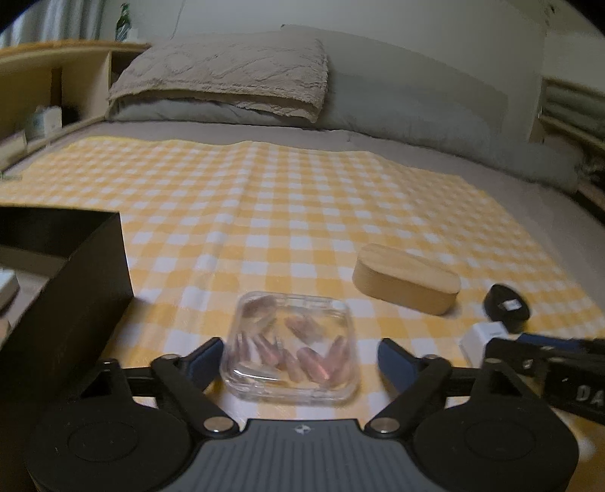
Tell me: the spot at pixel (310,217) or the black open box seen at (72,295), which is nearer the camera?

the black open box seen at (72,295)

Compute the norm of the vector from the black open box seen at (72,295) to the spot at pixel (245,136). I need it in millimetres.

620 millimetres

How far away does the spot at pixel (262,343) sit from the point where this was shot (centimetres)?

16.2 centimetres

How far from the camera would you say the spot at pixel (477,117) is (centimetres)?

85.8 centimetres

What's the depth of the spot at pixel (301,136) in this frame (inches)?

26.8 inches

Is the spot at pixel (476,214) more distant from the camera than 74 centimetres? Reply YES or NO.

NO

